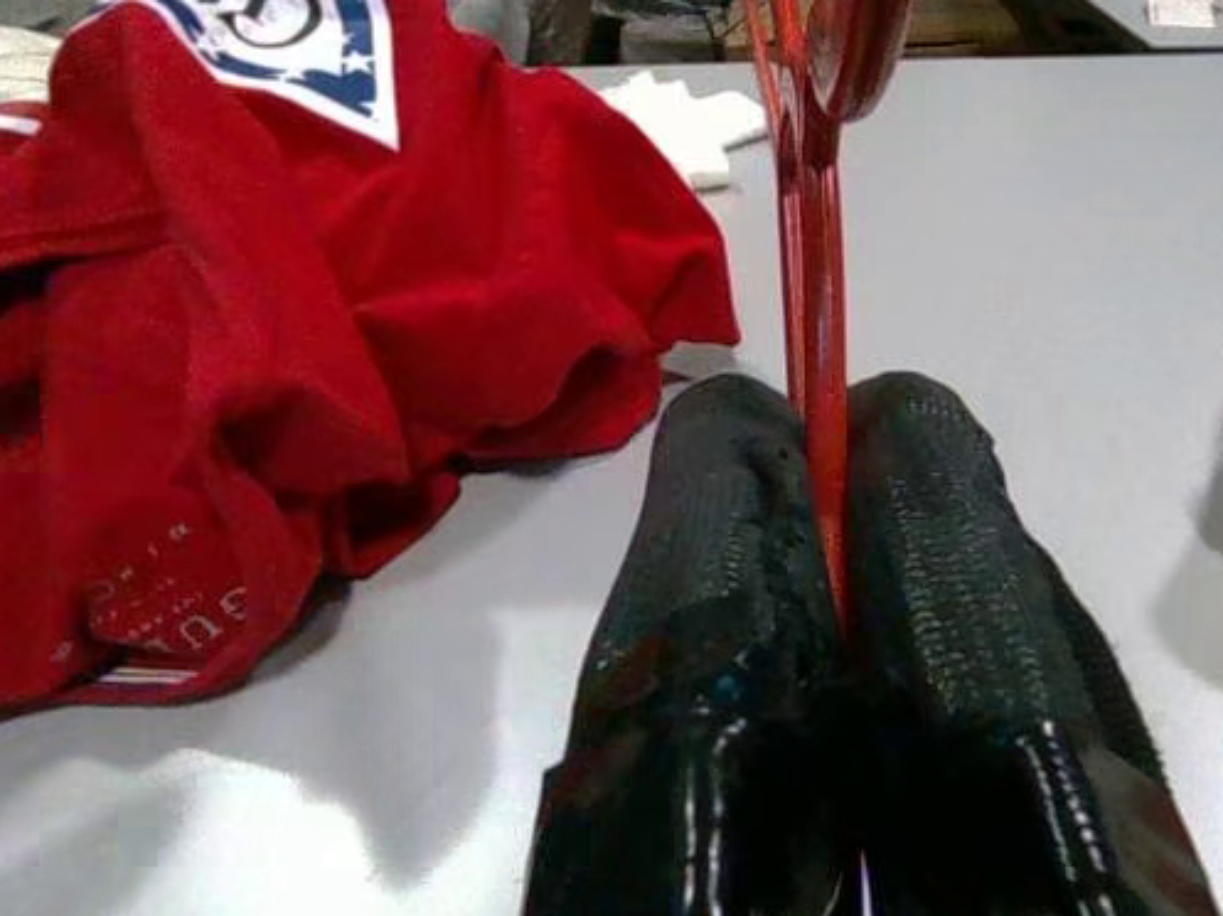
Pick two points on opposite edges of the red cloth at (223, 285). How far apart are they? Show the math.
Real size ≈ 18.1 cm
Edge pixels: (70, 37), (392, 556)
Size in the image = √((392 − 70)² + (556 − 37)²) = 611 px
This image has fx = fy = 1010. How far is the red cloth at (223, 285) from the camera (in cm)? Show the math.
Depth = focal length × real size ÷ size in the image = 1010 × 18.1 ÷ 611 = 29.9 cm
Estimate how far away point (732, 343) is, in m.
0.368
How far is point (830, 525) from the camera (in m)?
0.078
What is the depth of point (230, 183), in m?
0.275
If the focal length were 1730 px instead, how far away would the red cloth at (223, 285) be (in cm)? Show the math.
Depth = focal length × real size ÷ size in the image = 1730 × 18.1 ÷ 611 = 51.2 cm
